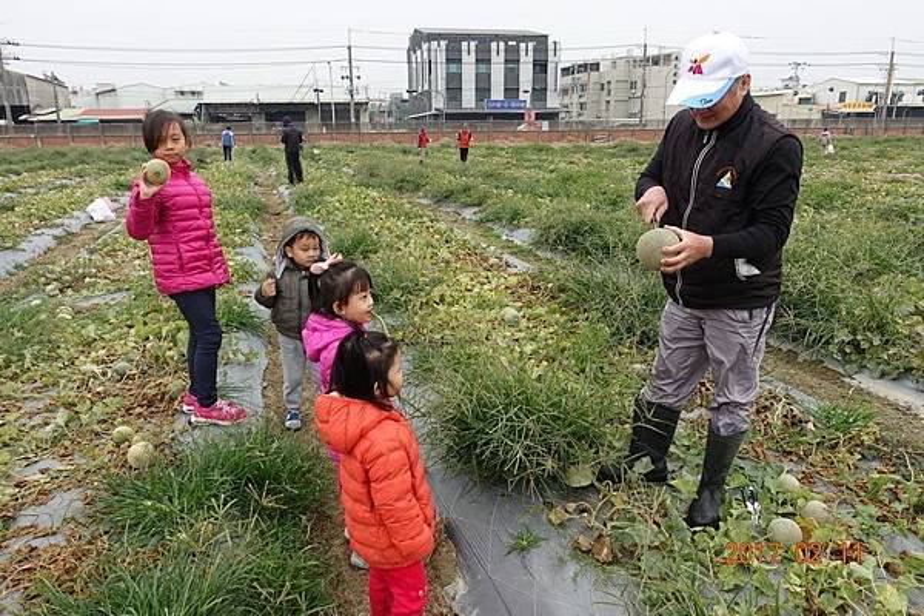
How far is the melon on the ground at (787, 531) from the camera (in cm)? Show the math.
Endpoints: (767, 531), (802, 531)
Real span ≈ 15.5 cm
Span in pixels = 802 − 767 = 35 px
Focal length ≈ 630 px
Depth = focal length × real span / span in pixels = 630 × 15.5 / 35 = 279.0 cm
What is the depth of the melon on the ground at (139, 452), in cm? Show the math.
Endpoints: (126, 453), (154, 453)
Real span ≈ 15.0 cm
Span in pixels = 154 − 126 = 28 px
Depth = focal length × real span / span in pixels = 630 × 15.0 / 28 = 337.5 cm
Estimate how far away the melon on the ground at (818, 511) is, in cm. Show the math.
Endpoints: (800, 511), (830, 511)
Real span ≈ 13.6 cm
Span in pixels = 830 − 800 = 30 px
Depth = focal length × real span / span in pixels = 630 × 13.6 / 30 = 285.6 cm
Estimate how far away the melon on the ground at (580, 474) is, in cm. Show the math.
Endpoints: (565, 476), (595, 476)
Real span ≈ 15.3 cm
Span in pixels = 595 − 565 = 30 px
Depth = focal length × real span / span in pixels = 630 × 15.3 / 30 = 321.3 cm
